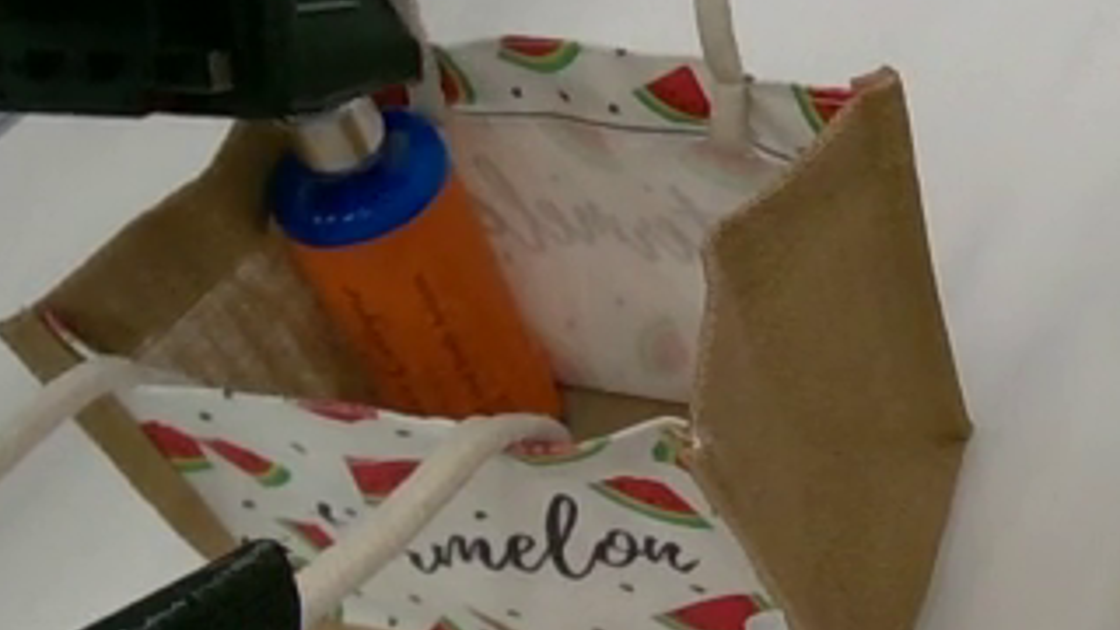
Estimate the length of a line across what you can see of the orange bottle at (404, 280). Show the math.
True size ~ 5.4 cm
Opposite edges: (329, 316), (487, 241)
Size in pixels = sqrt((487 - 329)**2 + (316 - 241)**2) = 175 px
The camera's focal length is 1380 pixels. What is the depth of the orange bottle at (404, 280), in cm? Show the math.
Distance from the camera = focal length * true size / size in pixels = 1380 * 5.4 / 175 = 42.6 cm
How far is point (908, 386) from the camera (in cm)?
42.3
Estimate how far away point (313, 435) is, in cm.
33.4
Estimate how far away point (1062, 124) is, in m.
0.571
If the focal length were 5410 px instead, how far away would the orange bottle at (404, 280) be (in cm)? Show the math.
Distance from the camera = focal length * true size / size in pixels = 5410 * 5.4 / 175 = 166.9 cm
